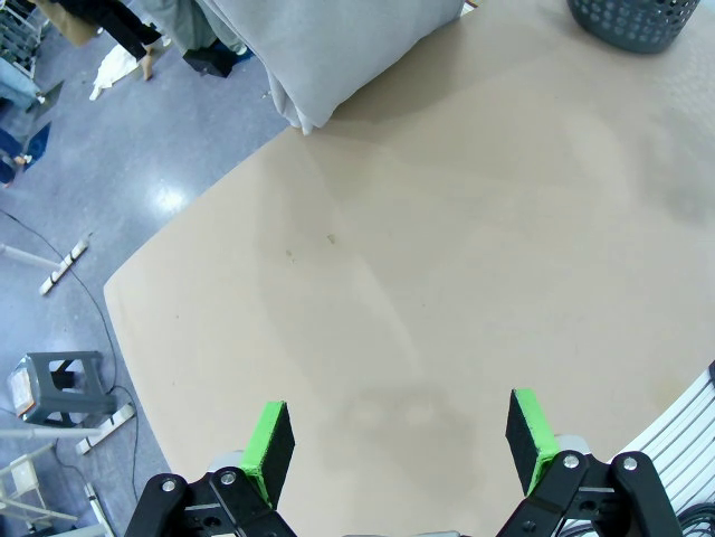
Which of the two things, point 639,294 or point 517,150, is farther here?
point 517,150

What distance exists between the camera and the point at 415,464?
40.5 cm

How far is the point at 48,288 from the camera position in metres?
1.807

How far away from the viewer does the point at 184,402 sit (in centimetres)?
49.6

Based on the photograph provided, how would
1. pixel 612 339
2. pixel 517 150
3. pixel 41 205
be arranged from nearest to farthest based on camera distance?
1. pixel 612 339
2. pixel 517 150
3. pixel 41 205

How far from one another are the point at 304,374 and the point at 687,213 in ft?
1.687

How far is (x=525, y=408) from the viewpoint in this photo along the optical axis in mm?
116

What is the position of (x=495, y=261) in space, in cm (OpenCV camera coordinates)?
(15.4, -1.3, 43.1)

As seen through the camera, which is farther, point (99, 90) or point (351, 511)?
point (99, 90)

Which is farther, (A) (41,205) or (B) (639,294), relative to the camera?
(A) (41,205)

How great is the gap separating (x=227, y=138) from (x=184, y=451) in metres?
1.516

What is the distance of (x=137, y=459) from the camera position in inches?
58.61

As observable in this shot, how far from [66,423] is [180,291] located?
1.589m

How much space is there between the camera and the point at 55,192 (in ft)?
6.605

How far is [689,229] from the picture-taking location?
0.371 m

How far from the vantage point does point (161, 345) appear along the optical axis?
20.65 inches

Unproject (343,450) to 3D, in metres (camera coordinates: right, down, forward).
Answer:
(-0.015, 0.200, 0.429)

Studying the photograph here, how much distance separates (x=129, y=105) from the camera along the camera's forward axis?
1.970 metres

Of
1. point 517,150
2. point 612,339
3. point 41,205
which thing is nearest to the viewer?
point 612,339

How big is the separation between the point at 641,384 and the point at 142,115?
237.4cm

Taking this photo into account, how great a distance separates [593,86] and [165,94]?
2.118m

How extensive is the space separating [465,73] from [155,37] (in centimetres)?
228.4

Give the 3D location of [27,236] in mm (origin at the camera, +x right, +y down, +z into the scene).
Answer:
(-2171, -242, 2028)
